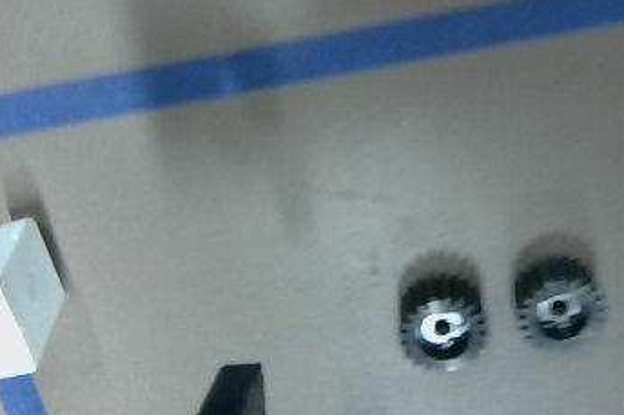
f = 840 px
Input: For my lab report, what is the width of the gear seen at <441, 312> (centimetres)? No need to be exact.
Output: roughly 2cm
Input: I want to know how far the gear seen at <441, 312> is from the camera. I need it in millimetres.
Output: 204mm, roughly.
